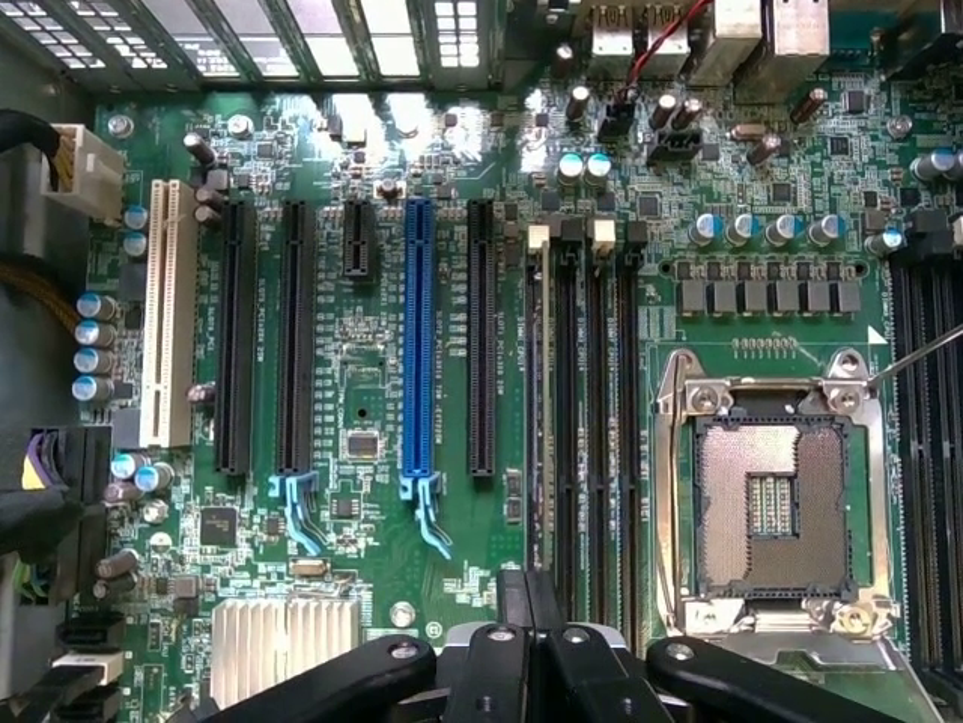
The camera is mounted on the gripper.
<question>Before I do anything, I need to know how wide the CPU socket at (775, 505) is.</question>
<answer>7.9 centimeters</answer>
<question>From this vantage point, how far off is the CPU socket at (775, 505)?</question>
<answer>19.4 centimeters</answer>
